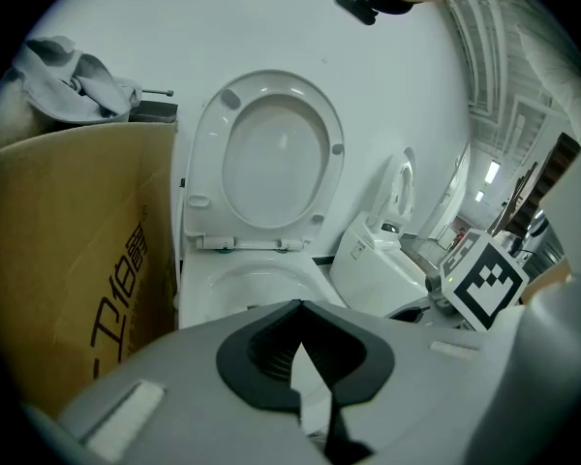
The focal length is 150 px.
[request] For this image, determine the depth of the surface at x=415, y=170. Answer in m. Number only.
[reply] 0.727
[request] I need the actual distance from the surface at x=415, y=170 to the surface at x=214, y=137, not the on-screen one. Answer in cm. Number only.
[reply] 110.8
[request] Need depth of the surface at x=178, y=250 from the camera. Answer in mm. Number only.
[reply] 496
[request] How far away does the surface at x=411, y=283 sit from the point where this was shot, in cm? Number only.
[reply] 53.5
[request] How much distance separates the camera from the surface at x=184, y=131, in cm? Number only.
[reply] 34.0
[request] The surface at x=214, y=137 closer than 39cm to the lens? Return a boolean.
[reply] True
